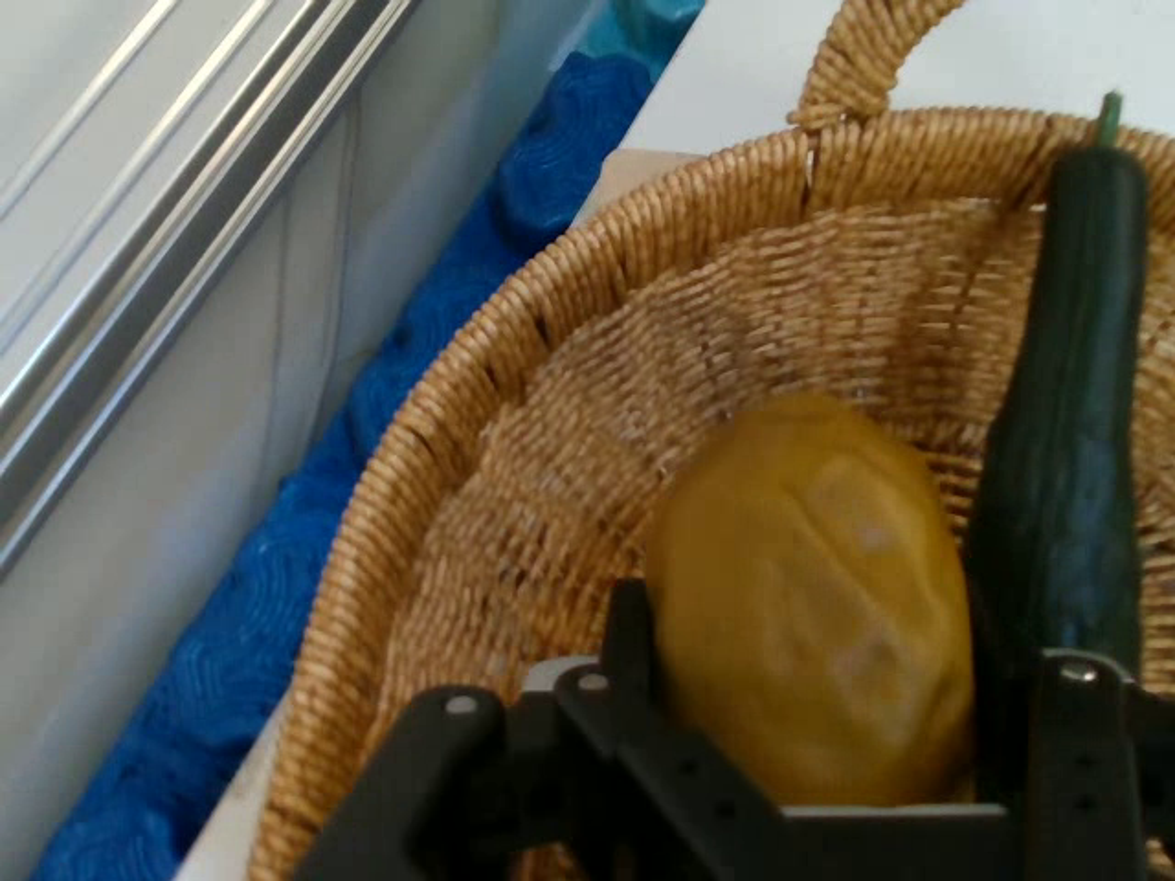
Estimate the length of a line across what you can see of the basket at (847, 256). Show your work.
Real span ~ 21.2 cm
Edges: (271, 784), (1079, 119)
Span in the image = sqrt((1079 - 271)**2 + (784 - 119)**2) = 1046 px
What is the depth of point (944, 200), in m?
0.256
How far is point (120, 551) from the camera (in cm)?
53.3
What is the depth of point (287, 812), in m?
0.202
